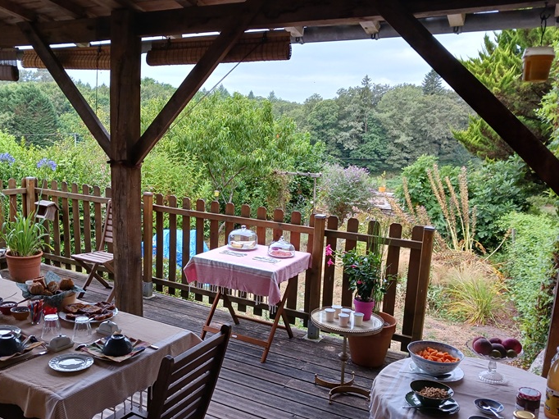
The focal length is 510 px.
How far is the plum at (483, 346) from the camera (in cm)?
204.5
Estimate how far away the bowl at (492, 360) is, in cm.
206.9
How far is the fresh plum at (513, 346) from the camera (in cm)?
205.5
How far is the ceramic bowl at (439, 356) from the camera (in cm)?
210.2
